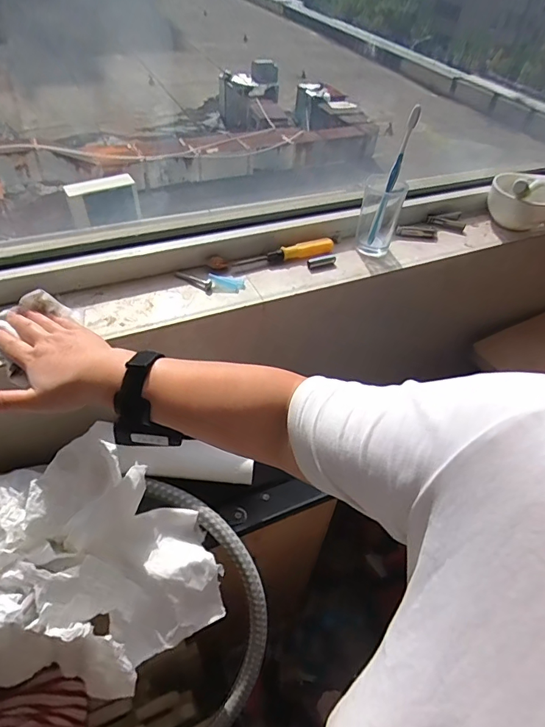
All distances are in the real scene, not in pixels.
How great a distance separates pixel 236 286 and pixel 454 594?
18.09 inches

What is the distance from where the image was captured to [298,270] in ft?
2.072

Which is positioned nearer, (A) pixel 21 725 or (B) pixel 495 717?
(B) pixel 495 717

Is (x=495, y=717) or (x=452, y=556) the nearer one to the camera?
(x=495, y=717)

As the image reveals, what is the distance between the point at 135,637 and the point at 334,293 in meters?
0.478

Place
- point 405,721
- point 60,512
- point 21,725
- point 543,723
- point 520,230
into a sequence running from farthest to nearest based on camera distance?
point 520,230
point 21,725
point 60,512
point 405,721
point 543,723

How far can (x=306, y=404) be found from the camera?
0.350 m

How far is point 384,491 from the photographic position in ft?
0.907

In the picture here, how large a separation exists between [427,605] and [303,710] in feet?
3.433

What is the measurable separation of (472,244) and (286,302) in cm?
33.9

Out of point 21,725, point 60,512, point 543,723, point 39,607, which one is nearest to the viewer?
point 543,723

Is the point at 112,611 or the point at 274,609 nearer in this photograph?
the point at 112,611

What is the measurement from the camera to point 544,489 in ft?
0.626

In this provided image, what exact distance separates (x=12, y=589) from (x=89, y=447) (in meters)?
0.146

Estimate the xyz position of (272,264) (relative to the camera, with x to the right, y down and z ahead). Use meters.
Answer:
(0.000, -0.140, 0.632)

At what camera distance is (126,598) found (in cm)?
45.7

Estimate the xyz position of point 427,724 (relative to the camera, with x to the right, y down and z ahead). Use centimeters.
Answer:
(6.9, 16.0, 19.8)

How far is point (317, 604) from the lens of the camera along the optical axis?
109.3cm

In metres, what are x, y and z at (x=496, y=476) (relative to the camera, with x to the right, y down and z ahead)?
(0.104, 0.052, 0.208)

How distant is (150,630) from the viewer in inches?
18.97

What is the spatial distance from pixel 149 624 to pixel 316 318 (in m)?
0.425

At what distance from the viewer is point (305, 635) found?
42.33 inches

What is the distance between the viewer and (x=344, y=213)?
2.219 feet
